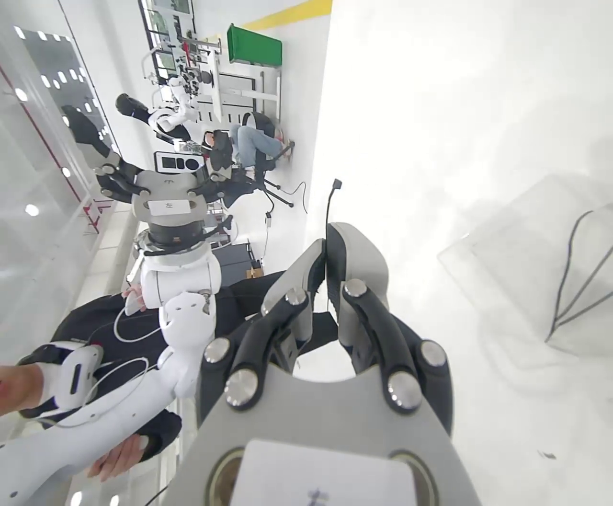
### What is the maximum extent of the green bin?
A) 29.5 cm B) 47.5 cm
B)

